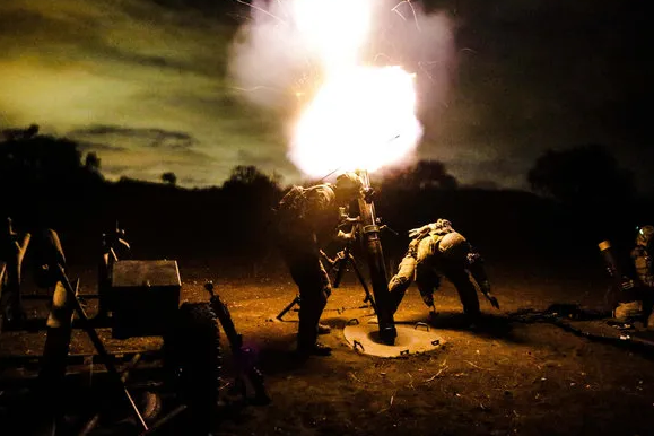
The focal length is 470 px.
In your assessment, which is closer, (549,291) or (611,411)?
(611,411)

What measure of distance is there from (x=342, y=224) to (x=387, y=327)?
195cm

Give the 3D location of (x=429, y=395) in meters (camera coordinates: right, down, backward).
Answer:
(1.36, 2.36, -6.23)

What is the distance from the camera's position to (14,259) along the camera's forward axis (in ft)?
15.5

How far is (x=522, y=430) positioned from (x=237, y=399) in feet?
10.9

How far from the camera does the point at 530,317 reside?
10.0 metres

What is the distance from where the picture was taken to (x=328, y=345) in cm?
829

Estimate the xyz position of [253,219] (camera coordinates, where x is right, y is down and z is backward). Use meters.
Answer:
(-4.49, 0.11, -28.69)

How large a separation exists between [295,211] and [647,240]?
7.09 meters

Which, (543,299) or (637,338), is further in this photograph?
(543,299)

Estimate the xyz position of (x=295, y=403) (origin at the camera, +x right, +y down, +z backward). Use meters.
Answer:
(-0.40, 2.32, -5.85)

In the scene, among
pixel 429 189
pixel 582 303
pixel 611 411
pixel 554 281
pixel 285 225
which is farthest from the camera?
pixel 429 189

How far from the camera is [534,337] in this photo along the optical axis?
885 centimetres

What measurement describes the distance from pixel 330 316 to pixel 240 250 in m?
11.7

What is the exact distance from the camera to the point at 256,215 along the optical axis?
2971 cm

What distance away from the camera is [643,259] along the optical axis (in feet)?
31.2

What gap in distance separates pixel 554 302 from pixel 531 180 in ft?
132

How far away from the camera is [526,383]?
22.0 feet

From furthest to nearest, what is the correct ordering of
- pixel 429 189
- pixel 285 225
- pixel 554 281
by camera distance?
pixel 429 189, pixel 554 281, pixel 285 225

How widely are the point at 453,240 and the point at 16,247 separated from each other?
7134 millimetres

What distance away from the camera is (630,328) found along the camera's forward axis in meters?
8.99

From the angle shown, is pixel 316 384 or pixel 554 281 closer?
pixel 316 384

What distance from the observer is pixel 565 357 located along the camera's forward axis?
7.77 meters
